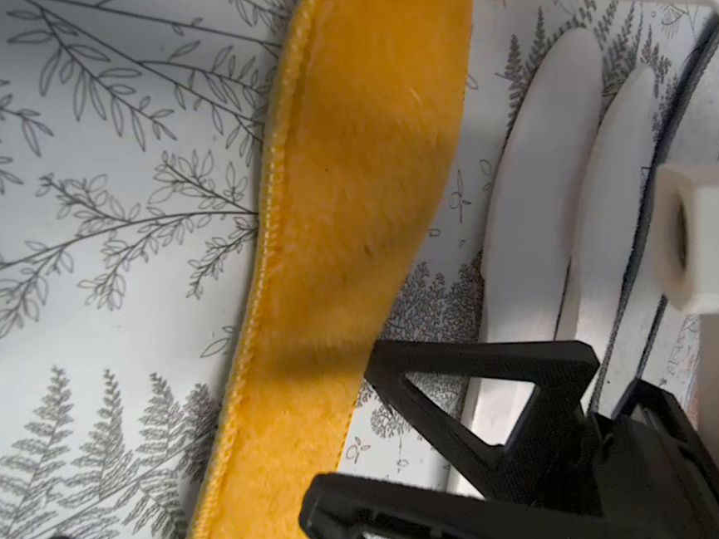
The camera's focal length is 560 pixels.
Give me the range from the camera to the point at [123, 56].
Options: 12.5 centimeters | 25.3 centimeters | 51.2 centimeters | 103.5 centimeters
12.5 centimeters

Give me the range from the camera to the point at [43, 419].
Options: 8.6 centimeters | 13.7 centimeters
13.7 centimeters

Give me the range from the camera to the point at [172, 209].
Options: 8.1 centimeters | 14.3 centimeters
14.3 centimeters

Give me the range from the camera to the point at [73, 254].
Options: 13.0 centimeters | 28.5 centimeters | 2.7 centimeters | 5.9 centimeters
13.0 centimeters

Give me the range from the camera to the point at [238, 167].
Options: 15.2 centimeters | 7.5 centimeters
15.2 centimeters

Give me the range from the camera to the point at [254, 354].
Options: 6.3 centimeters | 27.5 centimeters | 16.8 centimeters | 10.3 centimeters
16.8 centimeters

